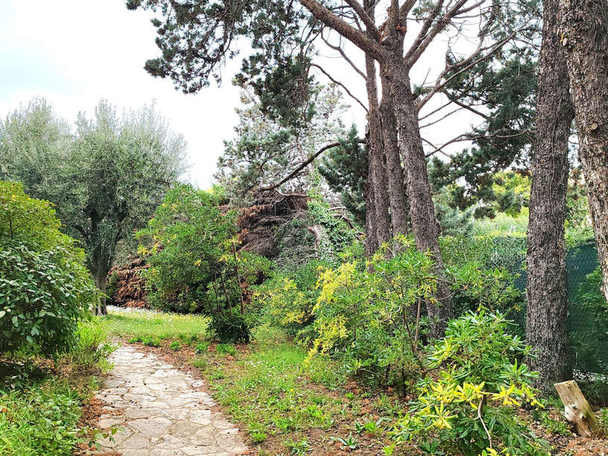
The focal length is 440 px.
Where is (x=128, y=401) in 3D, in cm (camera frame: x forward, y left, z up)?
(558, 216, -214)

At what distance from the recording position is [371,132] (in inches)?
381

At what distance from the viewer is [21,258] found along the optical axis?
4460 mm

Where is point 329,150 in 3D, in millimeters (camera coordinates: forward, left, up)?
(13089, -767, 2308)

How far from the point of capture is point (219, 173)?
52.5 feet

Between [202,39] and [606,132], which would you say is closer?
[606,132]

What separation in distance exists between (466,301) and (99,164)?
11.5 meters

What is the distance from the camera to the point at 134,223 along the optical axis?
1447 centimetres

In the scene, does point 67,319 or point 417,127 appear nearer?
point 67,319

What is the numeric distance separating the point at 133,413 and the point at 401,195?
5.59m

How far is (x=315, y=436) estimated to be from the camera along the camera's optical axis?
421cm

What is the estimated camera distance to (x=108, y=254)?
14.4m

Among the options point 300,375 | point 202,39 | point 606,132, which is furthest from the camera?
point 202,39

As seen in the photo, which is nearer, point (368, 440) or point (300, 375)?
point (368, 440)

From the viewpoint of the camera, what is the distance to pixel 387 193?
30.7 ft

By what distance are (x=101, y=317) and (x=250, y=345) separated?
533 centimetres

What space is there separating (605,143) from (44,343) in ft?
18.2

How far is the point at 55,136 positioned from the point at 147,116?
3.02 m

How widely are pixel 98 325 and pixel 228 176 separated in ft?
27.0

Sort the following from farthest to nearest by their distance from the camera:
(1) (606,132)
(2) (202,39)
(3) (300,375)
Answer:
(2) (202,39)
(3) (300,375)
(1) (606,132)

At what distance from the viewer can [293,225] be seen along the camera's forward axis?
1508 centimetres

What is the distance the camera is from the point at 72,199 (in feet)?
45.0

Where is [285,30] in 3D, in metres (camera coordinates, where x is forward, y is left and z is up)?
(9.12, 0.38, 4.08)
